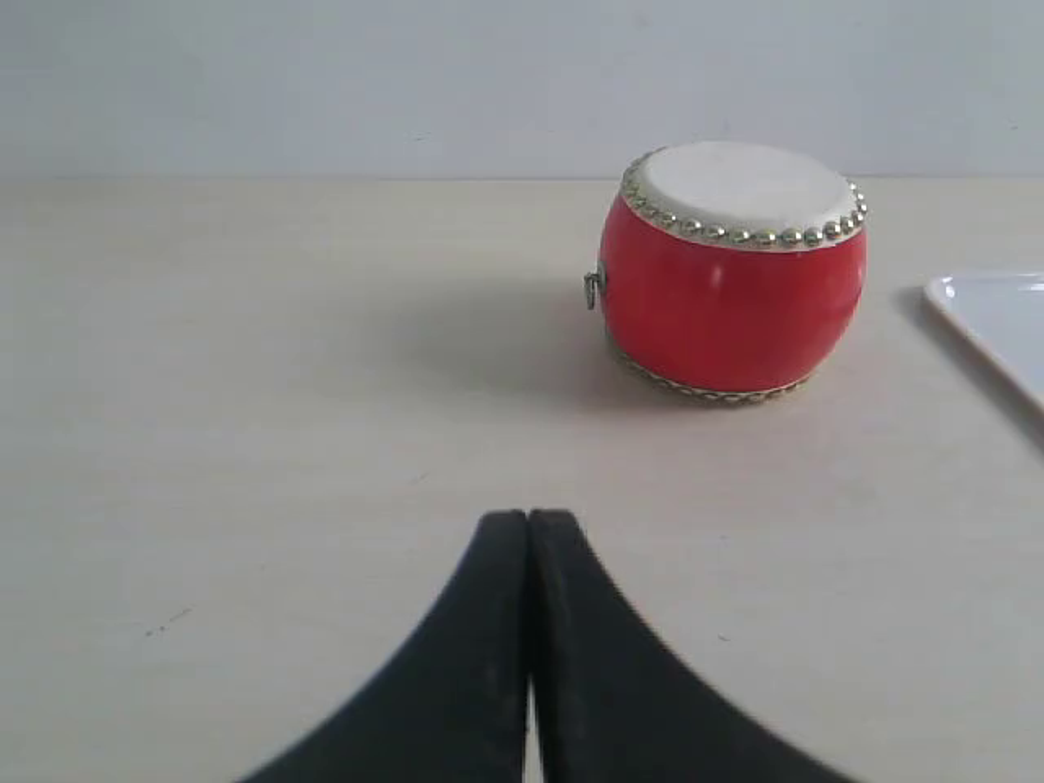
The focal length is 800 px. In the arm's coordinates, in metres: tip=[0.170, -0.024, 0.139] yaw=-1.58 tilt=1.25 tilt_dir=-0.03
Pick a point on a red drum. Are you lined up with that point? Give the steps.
Red drum: at (731, 274)
Going straight down, the gripper lands: below the image
Gap right in the image ≈ 0.104 m
Gap up in the image ≈ 0.243 m
Image right, in the arm's axes = (cos(yaw), sin(yaw)) = (cos(-1.58), sin(-1.58)) = (-0.009, -1.000)
Image up, in the arm's axes = (-sin(yaw), cos(yaw)) = (1.000, -0.009)
Move = gap right × image right + gap up × image up = 0.104 × (-0.009, -1.000) + 0.243 × (1.000, -0.009) = (0.242, -0.106) m
Goal = tip + move = (0.170, -0.024) + (0.242, -0.106) = (0.412, -0.130) m
Length of the move = √(0.242² + (-0.106)²) = 0.264 m
Lined up (within 0.02 m)? 0.264 ≥ 0.02, so no
